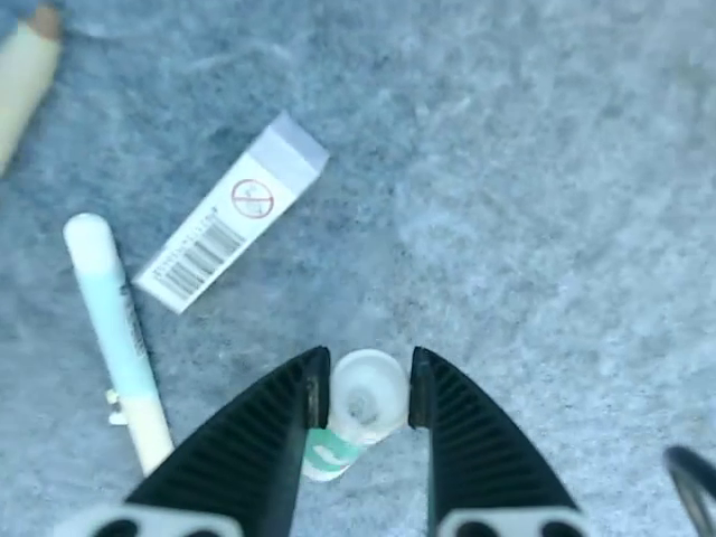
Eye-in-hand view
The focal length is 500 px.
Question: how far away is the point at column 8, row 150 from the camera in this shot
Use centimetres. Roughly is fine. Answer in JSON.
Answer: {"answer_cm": 13}

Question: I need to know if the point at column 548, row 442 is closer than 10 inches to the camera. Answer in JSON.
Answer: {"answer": true}

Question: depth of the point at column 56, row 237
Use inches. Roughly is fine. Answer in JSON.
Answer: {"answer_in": 6}

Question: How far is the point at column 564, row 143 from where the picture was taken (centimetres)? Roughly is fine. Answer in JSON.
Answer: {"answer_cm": 12}

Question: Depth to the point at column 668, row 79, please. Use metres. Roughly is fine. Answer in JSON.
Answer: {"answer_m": 0.11}

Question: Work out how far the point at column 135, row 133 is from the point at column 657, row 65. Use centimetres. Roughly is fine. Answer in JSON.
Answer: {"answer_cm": 12}

